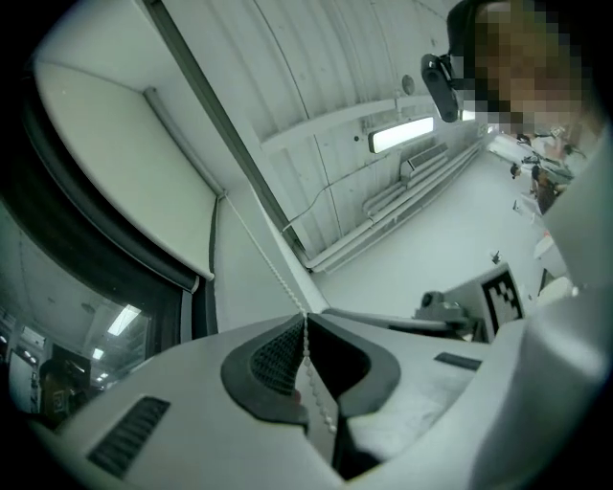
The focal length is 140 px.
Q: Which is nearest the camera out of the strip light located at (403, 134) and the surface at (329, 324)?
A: surface at (329, 324)
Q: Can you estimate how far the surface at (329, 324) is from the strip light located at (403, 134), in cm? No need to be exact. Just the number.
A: 176
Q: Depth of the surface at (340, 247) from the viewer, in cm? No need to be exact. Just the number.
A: 162
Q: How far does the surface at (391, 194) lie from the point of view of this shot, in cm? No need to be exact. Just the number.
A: 177
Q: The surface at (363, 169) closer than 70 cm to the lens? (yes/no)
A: no
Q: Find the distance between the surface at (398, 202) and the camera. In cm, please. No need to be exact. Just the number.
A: 165
